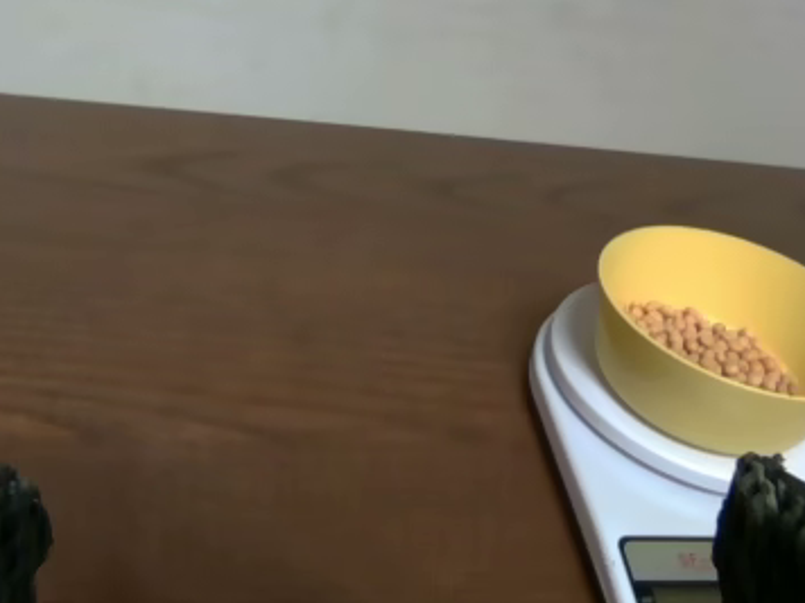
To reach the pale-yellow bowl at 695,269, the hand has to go right.
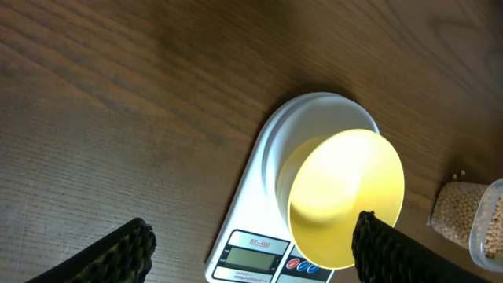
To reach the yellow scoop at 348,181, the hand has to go right.
